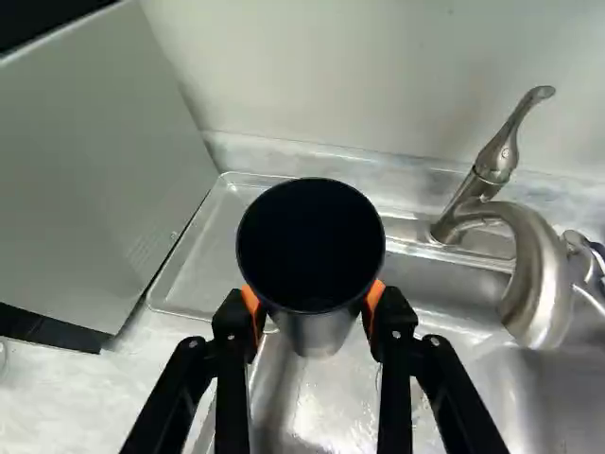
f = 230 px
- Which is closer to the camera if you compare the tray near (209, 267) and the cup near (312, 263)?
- The cup
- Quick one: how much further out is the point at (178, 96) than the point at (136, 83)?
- Roughly 70 millimeters
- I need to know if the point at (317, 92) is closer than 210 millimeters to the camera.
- No
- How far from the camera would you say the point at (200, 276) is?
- Roughly 402 millimeters
